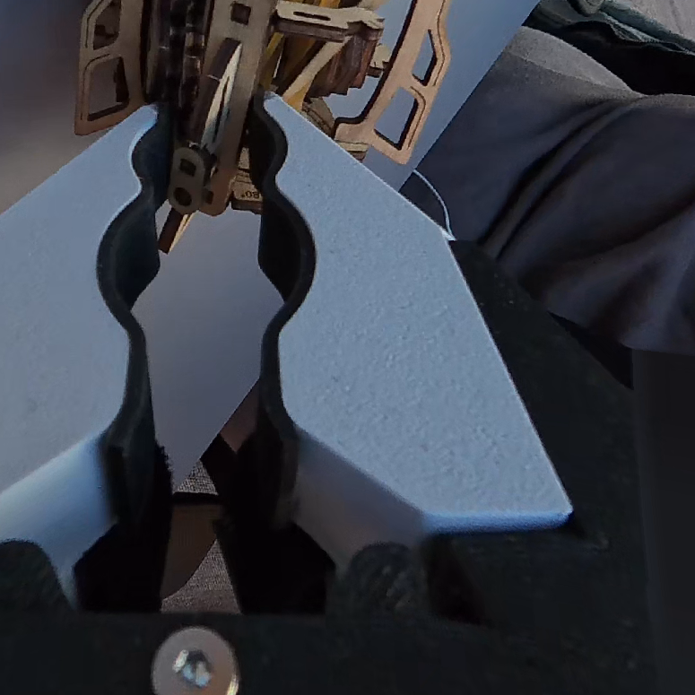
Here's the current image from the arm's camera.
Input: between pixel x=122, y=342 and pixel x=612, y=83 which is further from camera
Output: pixel x=612, y=83
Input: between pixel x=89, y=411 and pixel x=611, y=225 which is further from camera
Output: pixel x=611, y=225
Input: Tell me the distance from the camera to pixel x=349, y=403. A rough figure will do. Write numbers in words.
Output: seventy-nine millimetres
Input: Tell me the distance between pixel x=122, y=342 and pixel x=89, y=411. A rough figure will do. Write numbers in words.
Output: ten millimetres
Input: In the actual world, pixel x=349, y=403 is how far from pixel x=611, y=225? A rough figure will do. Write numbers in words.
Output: three hundred fifteen millimetres
